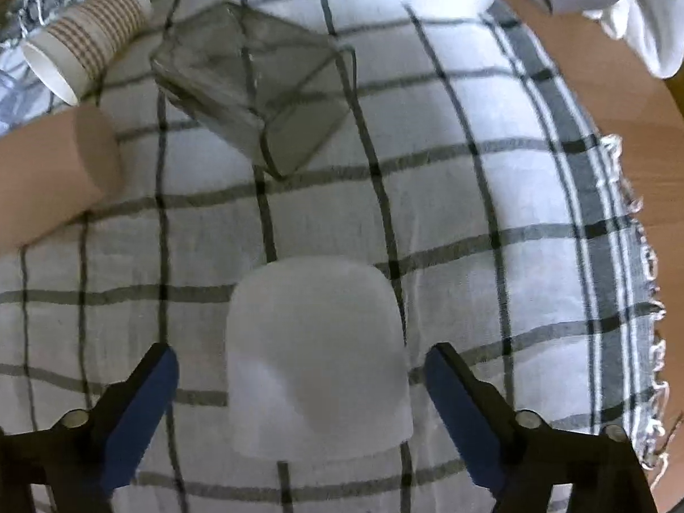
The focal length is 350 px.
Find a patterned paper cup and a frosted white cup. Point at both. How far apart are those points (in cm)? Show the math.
Patterned paper cup: at (68, 54), depth ≈ 16.8 cm
Frosted white cup: at (315, 347), depth ≈ 10.4 cm
Gap in the image plane ≈ 22.6 cm
Depth gap = 16.8 − 10.4 = 6.4 cm
Total distance = √(gap in the image plane² + depth gap²) = √(22.6² + 6.4²) = 23.5 cm
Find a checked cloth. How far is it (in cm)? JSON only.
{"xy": [465, 175], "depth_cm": 17.0}
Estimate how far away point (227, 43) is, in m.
0.145
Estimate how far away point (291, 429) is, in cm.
10.0
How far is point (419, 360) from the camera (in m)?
0.152
